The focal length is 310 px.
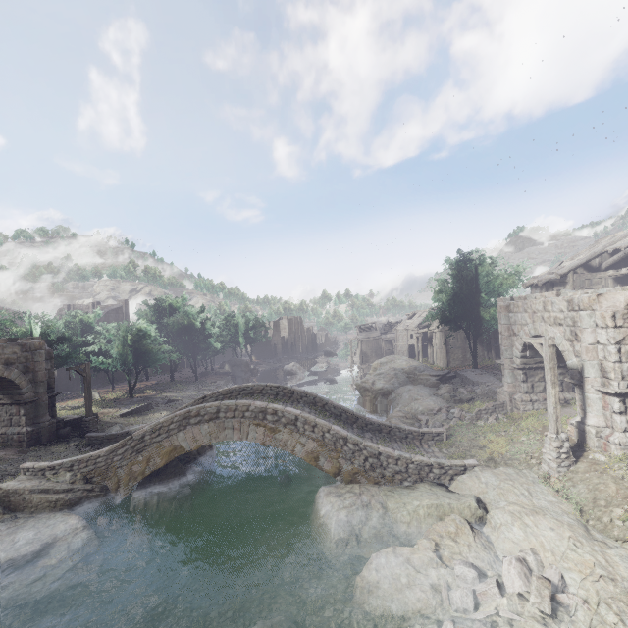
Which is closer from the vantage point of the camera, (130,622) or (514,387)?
(130,622)

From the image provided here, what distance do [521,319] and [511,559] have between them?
459 inches

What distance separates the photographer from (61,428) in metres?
20.4

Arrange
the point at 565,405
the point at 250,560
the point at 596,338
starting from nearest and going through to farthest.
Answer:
1. the point at 250,560
2. the point at 596,338
3. the point at 565,405

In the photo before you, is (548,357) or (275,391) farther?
(275,391)

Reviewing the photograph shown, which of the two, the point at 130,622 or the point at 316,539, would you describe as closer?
the point at 130,622

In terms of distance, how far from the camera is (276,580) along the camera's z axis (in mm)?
10062

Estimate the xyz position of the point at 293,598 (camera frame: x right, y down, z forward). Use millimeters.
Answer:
(-595, 8404, 9289)

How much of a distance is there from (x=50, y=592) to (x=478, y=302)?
37.0m

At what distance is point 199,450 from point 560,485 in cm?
1668

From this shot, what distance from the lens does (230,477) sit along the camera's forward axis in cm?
1772

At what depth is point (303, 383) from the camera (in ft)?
168

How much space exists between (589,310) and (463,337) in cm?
3041

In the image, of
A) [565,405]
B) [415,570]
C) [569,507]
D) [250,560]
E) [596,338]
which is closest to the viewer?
[415,570]

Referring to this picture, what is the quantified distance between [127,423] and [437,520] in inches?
923

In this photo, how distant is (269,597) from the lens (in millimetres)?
9461

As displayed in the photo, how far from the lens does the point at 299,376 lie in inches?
2068

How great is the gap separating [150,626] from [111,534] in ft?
16.8

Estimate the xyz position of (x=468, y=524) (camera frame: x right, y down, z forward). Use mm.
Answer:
(4849, 6604, 9852)

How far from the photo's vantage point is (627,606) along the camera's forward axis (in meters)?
6.56

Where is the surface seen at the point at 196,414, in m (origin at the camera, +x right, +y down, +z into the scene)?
(-5.17, 4.43, 13.84)

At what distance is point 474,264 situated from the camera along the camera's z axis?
112 feet

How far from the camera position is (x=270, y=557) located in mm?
11086
